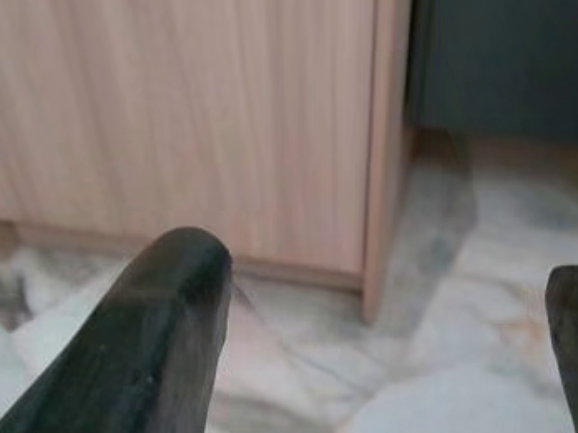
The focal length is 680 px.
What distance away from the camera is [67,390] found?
6.3 cm

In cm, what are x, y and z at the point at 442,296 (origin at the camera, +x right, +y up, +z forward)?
(22.0, -11.4, 94.3)

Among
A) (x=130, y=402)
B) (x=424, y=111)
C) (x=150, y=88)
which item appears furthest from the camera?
(x=424, y=111)

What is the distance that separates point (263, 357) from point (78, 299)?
0.925ft

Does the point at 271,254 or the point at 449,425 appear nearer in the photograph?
the point at 449,425

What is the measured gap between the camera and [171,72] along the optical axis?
74.7 centimetres

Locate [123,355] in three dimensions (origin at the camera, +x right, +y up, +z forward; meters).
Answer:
(-0.016, -0.014, 0.068)

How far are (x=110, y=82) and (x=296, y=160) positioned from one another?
0.227 m

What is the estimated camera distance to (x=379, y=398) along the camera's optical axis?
2.644 feet

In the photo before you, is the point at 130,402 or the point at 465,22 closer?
the point at 130,402

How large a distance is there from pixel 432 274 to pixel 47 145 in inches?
21.81

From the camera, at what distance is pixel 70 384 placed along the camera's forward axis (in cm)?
6.4

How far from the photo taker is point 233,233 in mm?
871

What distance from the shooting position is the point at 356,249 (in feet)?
2.740

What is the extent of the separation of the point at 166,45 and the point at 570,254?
0.673m

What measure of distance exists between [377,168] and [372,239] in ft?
0.335

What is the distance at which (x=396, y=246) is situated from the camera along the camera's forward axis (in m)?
1.033

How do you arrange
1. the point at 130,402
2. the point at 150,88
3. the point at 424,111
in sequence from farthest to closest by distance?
the point at 424,111 → the point at 150,88 → the point at 130,402

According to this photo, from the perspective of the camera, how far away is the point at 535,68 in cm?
80.5

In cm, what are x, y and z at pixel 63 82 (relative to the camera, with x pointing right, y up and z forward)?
(-25.7, 15.4, 79.5)

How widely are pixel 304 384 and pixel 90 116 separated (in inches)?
16.25

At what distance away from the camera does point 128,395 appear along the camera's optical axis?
0.207 ft
